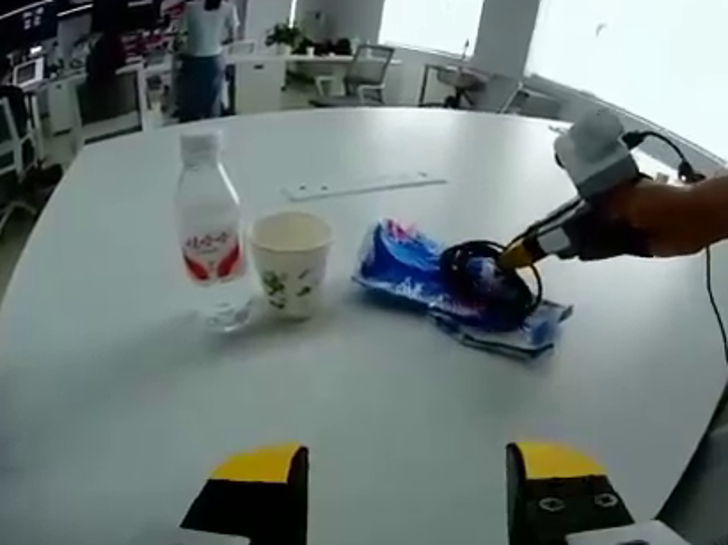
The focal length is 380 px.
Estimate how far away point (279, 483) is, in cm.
8.5
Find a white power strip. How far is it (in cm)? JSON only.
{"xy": [320, 189], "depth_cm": 56.1}
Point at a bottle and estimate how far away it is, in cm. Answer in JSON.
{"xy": [213, 254], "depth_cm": 25.3}
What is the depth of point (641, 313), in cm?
42.7
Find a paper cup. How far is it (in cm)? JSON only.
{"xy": [277, 254], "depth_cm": 28.4}
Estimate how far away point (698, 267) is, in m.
0.59
